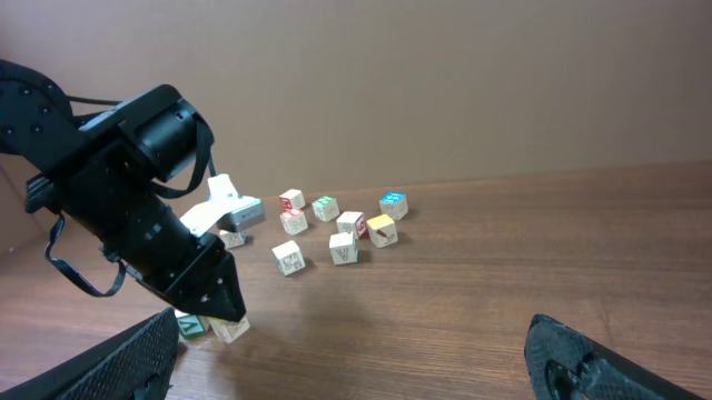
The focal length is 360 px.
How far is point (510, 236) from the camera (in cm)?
43.5
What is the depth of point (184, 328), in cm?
39.3
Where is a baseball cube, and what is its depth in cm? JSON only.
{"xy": [342, 242], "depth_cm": 45.4}
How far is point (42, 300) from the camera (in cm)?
55.1
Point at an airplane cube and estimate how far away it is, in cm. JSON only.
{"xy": [325, 206], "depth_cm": 57.4}
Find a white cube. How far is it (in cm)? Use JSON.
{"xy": [287, 253], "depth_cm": 45.6}
